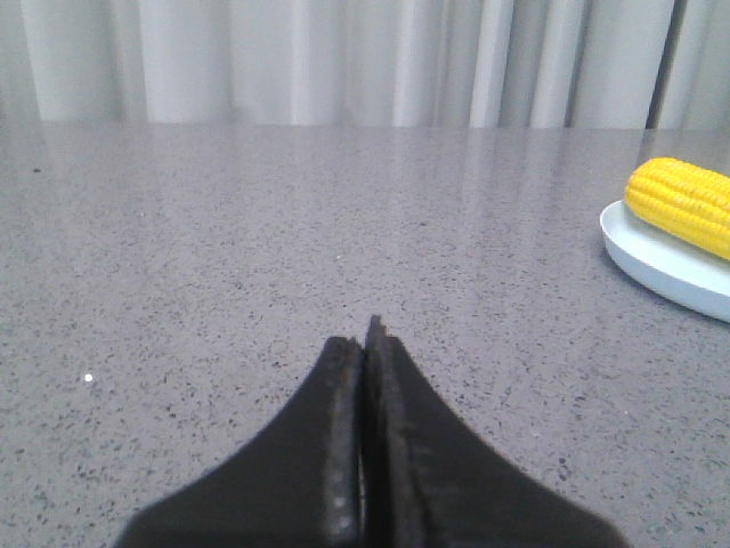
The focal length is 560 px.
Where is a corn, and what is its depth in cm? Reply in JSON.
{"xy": [680, 196], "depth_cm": 37.0}
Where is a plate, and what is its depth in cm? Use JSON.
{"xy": [647, 246], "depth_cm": 39.0}
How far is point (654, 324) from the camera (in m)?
0.301
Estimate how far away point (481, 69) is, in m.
0.718
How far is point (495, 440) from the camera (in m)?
0.220
